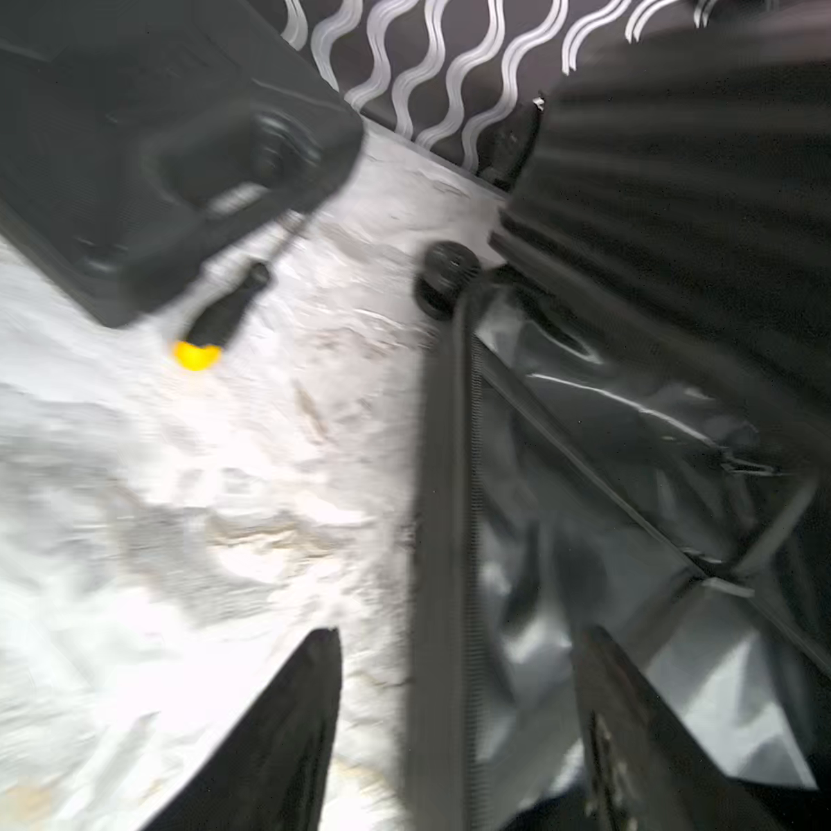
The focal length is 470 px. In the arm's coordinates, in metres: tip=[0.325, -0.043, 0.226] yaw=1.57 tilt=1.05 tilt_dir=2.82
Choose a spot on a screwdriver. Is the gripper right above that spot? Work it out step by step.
Screwdriver: at (210, 333)
Spot straight below the gripper: (282, 668)
Gap right in the image ≈ -0.078 m
Gap up in the image ≈ 0.172 m
Image right, in the arm's axes = (cos(yaw), sin(yaw)) = (cos(1.57), sin(1.57)) = (0.001, 1.000)
Image up, in the arm's axes = (-sin(yaw), cos(yaw)) = (-1.000, 0.001)
Move = gap right * image right + gap up * image up = -0.078 * (0.001, 1.000) + 0.172 * (-1.000, 0.001) = (-0.172, -0.078) m
New position = tip + move = (0.325, -0.043) + (-0.172, -0.078) = (0.153, -0.121) m
Length of the move = sqrt((-0.172)^2 + (-0.078)^2) = 0.189 m
Lined up (within 0.02 m)? 0.189 >= 0.02, so no
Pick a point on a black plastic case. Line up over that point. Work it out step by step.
Black plastic case: at (127, 131)
Spot straight below the gripper: (282, 668)
Gap right in the image ≈ -0.142 m
Gap up in the image ≈ 0.252 m
Image right, in the arm's axes = (cos(yaw), sin(yaw)) = (cos(1.57), sin(1.57)) = (0.001, 1.000)
Image up, in the arm's axes = (-sin(yaw), cos(yaw)) = (-1.000, 0.001)
Move = gap right * image right + gap up * image up = -0.142 * (0.001, 1.000) + 0.252 * (-1.000, 0.001) = (-0.252, -0.142) m
New position = tip + move = (0.325, -0.043) + (-0.252, -0.142) = (0.073, -0.185) m
Length of the move = sqrt((-0.252)^2 + (-0.142)^2) = 0.289 m
Lined up before moving (within 0.02 m)? 0.289 >= 0.02, so no
